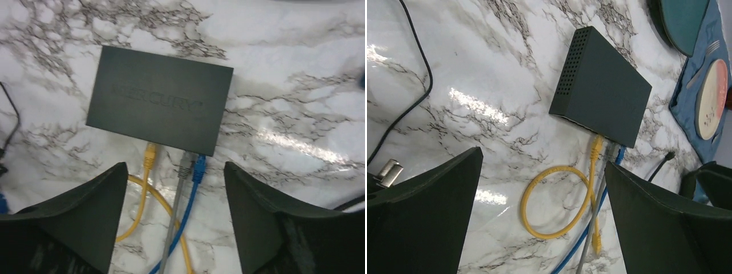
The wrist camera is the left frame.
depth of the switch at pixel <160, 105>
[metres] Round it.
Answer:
The switch at pixel <160, 105> sits about 0.25 m away.
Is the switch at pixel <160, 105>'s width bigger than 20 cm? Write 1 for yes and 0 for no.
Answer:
0
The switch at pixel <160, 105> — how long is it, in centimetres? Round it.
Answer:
That's around 16 cm.
